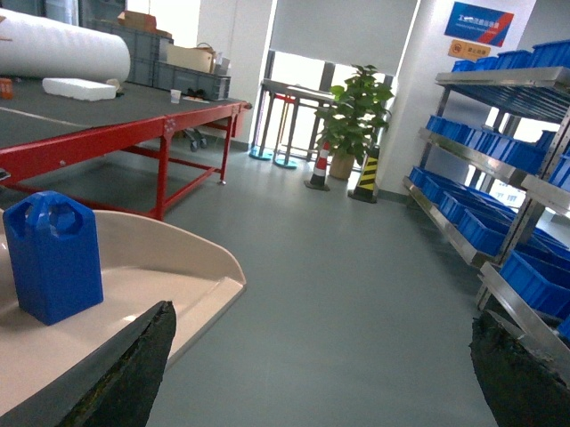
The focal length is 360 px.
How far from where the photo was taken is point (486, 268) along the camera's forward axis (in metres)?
2.13

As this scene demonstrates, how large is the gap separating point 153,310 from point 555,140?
2437 millimetres

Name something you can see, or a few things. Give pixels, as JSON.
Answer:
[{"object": "red-framed worktop", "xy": [117, 120]}, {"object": "potted plant", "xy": [352, 120]}]

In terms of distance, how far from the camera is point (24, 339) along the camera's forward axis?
0.833 ft

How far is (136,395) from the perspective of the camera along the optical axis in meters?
0.08

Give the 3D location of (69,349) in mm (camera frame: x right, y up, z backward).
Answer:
(-156, -90, -250)

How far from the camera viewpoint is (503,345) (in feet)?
0.28

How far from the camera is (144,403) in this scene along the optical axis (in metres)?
0.08

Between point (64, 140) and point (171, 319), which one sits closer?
point (171, 319)

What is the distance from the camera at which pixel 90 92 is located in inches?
75.71

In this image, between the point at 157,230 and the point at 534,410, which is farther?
the point at 157,230

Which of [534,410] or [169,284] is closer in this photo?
[534,410]

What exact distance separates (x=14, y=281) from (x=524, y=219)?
240.7 centimetres

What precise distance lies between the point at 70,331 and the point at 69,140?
4.035ft

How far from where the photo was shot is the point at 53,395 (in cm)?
6.4

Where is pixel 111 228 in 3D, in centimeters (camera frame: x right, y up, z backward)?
(-17.3, -0.7, -34.4)

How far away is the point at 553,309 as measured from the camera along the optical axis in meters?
1.72

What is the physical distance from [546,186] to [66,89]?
2.53 meters
